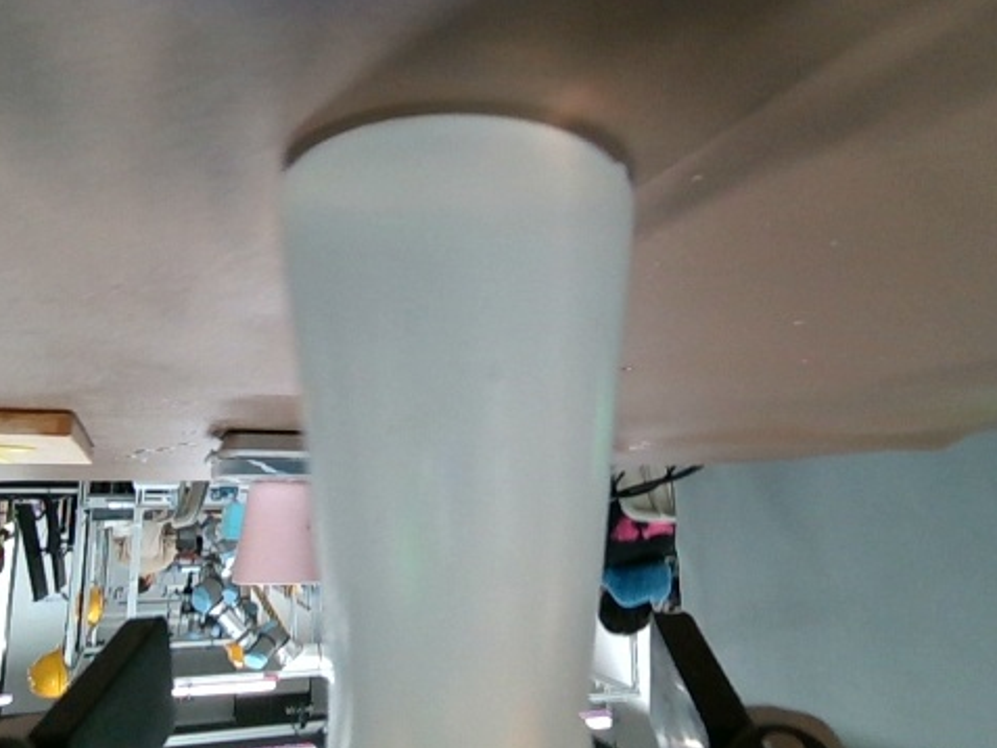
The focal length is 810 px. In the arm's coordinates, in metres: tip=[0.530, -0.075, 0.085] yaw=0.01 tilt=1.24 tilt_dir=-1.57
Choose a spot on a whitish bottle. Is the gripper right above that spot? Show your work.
Whitish bottle: pixel (452, 454)
Where the gripper would land: (423, 221)
Gap right in the image: about 0.007 m
Gap up in the image: about 0.031 m, after correcting for the viewing angle (in raw pixels, the point is below the landing spot)
Image right, in the arm's axes = (cos(yaw), sin(yaw)) = (cos(0.01), sin(0.01)) = (1.000, 0.010)
Image up, in the arm's axes = (-sin(yaw), cos(yaw)) = (-0.010, 1.000)
Move = gap right * image right + gap up * image up = 0.007 * (1.000, 0.010) + 0.031 * (-0.010, 1.000) = (0.007, 0.031) m
New position = tip + move = (0.530, -0.075) + (0.007, 0.031) = (0.537, -0.044) m
Distance to move = sqrt(0.007^2 + 0.031^2) = 0.032 m
Lined up (within 0.02 m)? 0.032 >= 0.02, so no
